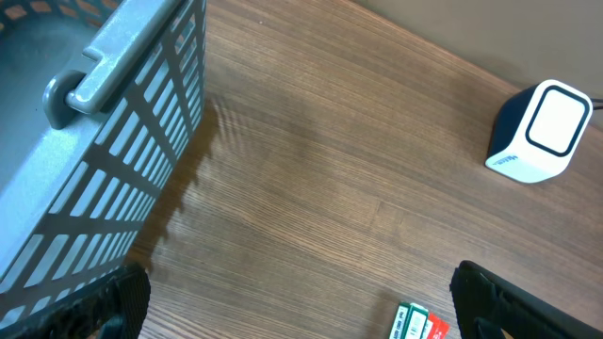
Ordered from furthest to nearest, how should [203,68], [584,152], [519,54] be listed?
[584,152] → [519,54] → [203,68]

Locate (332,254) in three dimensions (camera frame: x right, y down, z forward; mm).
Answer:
(39, 107, 389)

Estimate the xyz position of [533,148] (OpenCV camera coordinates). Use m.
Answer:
(0.310, -0.030, 0.404)

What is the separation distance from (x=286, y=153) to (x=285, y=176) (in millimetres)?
32

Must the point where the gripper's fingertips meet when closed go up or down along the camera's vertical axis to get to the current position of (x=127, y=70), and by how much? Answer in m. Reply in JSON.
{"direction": "up", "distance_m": 0.076}

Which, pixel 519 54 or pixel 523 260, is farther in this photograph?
pixel 519 54

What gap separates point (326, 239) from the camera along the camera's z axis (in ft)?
1.284

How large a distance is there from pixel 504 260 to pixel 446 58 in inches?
12.51

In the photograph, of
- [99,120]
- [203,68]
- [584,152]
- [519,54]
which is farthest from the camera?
[584,152]

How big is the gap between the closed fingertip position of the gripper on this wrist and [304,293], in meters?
0.300

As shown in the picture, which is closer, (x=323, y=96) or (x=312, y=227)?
(x=312, y=227)

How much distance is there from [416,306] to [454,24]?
1.344 feet

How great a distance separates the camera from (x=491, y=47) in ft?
1.542

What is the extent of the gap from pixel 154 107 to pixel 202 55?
7.3 centimetres

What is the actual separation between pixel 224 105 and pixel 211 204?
133 millimetres

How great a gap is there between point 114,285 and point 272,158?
327mm

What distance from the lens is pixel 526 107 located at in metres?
0.407

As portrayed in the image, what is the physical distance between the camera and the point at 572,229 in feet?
1.503

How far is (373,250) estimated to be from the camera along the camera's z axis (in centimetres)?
39.9

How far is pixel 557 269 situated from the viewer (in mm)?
438

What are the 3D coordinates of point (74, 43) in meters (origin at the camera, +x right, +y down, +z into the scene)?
(-0.276, -0.155, 0.368)

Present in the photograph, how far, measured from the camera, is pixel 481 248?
426 millimetres

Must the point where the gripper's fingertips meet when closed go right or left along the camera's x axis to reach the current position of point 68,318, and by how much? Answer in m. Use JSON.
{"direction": "left", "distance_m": 0.049}

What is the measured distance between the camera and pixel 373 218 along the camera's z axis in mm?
408

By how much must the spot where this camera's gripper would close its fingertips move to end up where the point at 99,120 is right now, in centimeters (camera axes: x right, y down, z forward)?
(-8.4, -5.5, 3.3)

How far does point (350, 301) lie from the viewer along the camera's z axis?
0.379 m
